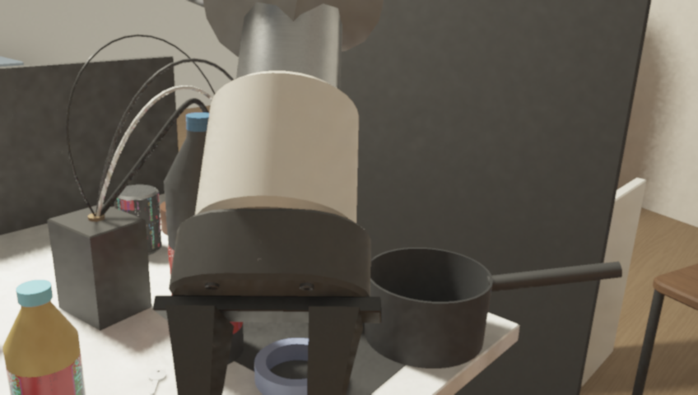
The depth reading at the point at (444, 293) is 929 millimetres.
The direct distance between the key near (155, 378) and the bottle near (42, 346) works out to 205 millimetres.
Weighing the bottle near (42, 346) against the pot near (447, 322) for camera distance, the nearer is the bottle.
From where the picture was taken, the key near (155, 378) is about 751 millimetres away.
